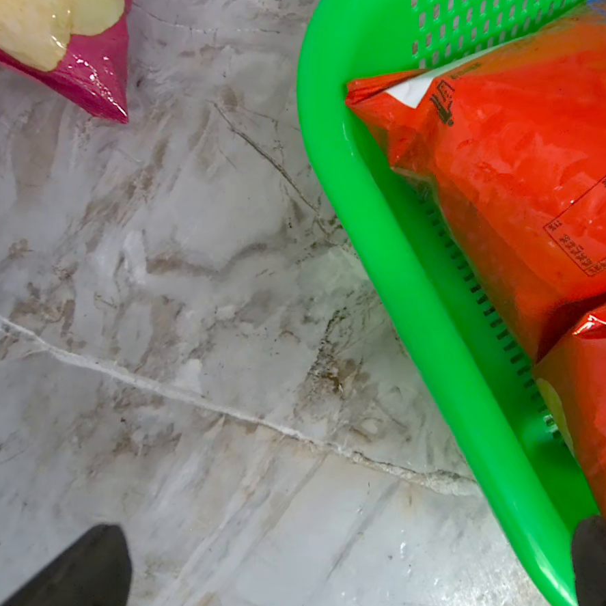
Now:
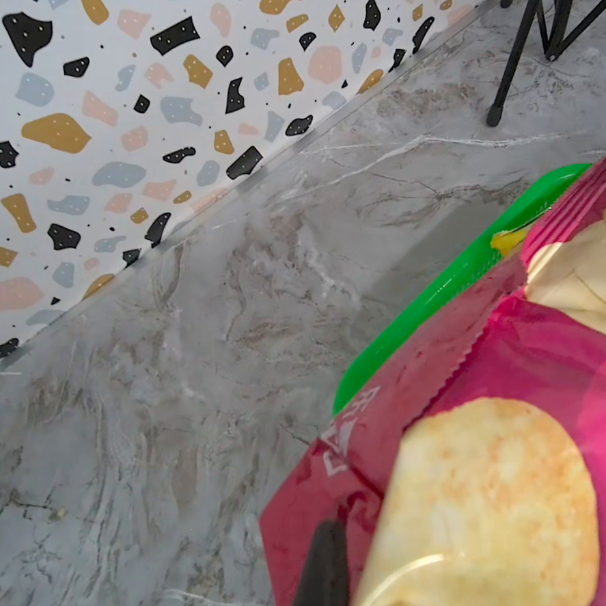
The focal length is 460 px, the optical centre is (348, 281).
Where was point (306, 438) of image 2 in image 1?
[255, 132]
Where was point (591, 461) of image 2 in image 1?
moved
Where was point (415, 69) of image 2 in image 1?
out of view
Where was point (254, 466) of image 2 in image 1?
[156, 159]
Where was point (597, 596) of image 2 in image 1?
moved
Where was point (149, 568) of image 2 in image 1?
out of view
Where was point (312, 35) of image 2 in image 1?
out of view
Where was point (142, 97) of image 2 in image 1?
out of view
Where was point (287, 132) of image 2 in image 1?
out of view
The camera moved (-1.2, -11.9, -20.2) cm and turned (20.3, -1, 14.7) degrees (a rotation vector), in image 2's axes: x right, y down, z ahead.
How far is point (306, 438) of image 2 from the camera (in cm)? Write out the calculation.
In image 1: (255, 132)
Lens distortion: small, but non-square pixels can throw off triangulation
Depth ≈ 47.9 cm
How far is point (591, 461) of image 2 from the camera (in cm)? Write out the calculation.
In image 1: it moved, so can't triangulate
Depth ≈ 8.8 cm
